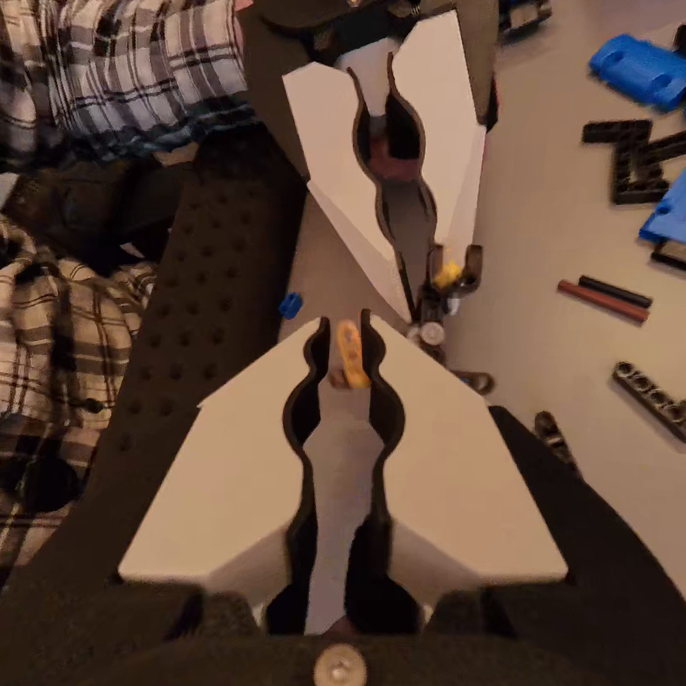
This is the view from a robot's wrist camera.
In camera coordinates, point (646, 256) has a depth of 21 cm.
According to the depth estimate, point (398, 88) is 16 cm from the camera.
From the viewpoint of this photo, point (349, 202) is 16 cm away.
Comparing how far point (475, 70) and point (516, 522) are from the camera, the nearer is point (516, 522).
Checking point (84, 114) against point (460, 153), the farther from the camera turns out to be point (84, 114).
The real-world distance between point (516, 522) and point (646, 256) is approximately 19 cm.
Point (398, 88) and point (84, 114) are 28 cm apart.
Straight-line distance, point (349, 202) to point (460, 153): 4 cm.
